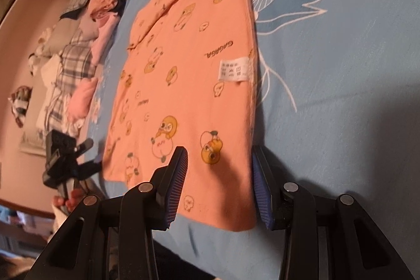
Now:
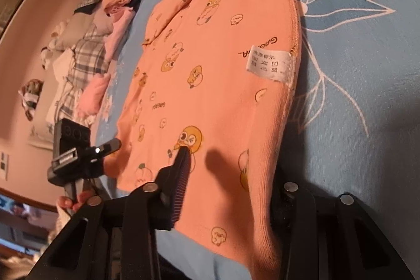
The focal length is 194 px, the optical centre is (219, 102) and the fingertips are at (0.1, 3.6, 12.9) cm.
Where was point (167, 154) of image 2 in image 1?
[150, 141]
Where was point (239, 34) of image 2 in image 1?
[205, 39]
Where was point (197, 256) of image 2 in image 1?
[176, 226]
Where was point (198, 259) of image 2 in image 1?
[177, 228]
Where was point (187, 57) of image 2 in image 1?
[166, 59]
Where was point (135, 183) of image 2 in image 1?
[124, 171]
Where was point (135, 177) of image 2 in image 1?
[125, 166]
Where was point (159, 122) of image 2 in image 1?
[143, 116]
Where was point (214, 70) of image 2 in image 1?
[186, 69]
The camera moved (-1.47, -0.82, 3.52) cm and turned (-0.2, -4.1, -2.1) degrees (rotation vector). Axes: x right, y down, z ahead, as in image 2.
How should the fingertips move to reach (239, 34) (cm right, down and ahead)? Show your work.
Match in image 1: (205, 39)
Lens distortion: small
Without the rotation = (205, 39) rotated by (0.2, 4.1, 2.1) degrees = (221, 38)
Parallax in x = 221 - 239 = -18 px
Pixels from centre = 221 - 219 = 2 px
Depth = (focal length * move right - pixels from centre * move ahead) / parallax = (194 * (-1.47) - 2 * 3.52) / (-18) = (-285.18 - 7.04) / (-18) = -292.22 / (-18) = 16.2 cm
Right of the camera: about 1.7 cm
Down from the camera: about -6.0 cm
From the fingertips = (right, down, depth) - fingertips = (1.7, -6.0, 16.2) - (0.1, 3.6, 12.9) = (1.6, -9.6, 3.3) cm
If I closed now, would that point be between the fingertips? no
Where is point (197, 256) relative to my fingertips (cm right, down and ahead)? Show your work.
Match in image 1: (176, 226)
Lens distortion: too large to triangulate
Depth by eye: about 11.3 cm
Right of the camera: about -1.7 cm
Down from the camera: about 11.8 cm
From the fingertips = (right, down, depth) - fingertips = (-1.7, 11.8, 11.3) - (0.1, 3.6, 12.9) = (-1.8, 8.2, -1.6) cm
If I closed now, would that point be between the fingertips? no
